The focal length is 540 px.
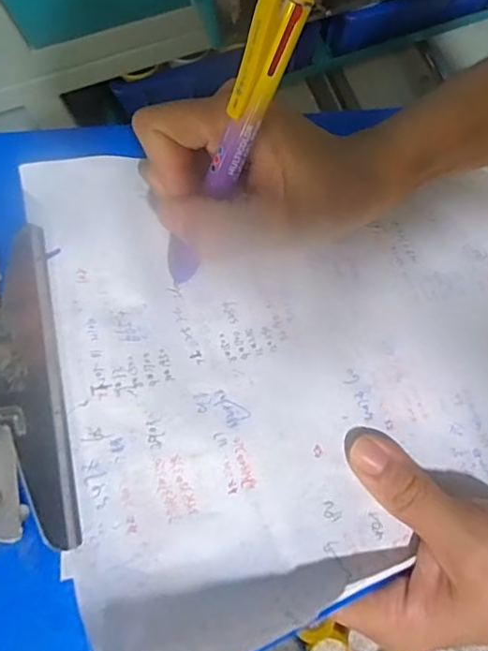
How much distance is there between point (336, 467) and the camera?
9.94 inches

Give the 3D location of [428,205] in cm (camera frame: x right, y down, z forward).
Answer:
(10.8, -7.2, 30.0)

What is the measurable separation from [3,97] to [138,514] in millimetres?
501

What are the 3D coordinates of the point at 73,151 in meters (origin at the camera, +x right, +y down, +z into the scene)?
(-0.081, -0.085, 0.247)

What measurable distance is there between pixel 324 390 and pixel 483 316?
0.11 metres

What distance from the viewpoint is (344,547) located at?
9.72 inches

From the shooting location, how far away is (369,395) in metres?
0.26

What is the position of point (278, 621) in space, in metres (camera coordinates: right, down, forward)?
(0.013, 0.095, 0.218)

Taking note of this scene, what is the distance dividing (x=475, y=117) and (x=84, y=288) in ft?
0.67

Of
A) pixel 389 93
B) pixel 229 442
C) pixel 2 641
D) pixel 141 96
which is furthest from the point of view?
pixel 389 93

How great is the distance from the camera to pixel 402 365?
0.27 meters

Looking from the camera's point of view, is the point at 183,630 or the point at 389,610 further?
the point at 389,610

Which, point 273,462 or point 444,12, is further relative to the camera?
point 444,12

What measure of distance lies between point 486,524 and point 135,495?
0.457ft

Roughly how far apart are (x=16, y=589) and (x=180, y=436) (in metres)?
0.07

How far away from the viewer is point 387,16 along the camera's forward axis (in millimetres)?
636

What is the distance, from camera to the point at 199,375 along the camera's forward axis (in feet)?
0.78

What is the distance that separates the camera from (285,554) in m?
0.24

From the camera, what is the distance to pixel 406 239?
0.29 m

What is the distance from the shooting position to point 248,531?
0.23 m

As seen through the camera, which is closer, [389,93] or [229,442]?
[229,442]

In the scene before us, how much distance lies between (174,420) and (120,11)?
0.43m

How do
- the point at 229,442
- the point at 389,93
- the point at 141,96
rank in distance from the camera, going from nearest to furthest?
the point at 229,442 < the point at 141,96 < the point at 389,93
